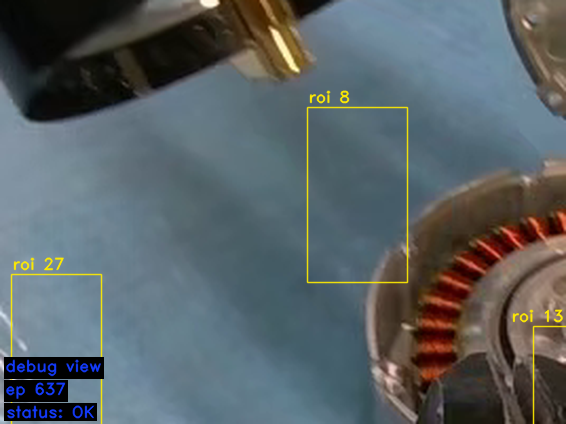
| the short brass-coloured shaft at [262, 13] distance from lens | 13.0cm |
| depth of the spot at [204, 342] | 19.2cm |
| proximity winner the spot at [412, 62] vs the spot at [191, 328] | the spot at [191, 328] |
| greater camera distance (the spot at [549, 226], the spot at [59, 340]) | the spot at [59, 340] |
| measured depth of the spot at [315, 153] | 24.9cm |
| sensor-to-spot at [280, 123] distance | 26.2cm |
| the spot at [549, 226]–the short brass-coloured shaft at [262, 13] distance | 7.6cm |
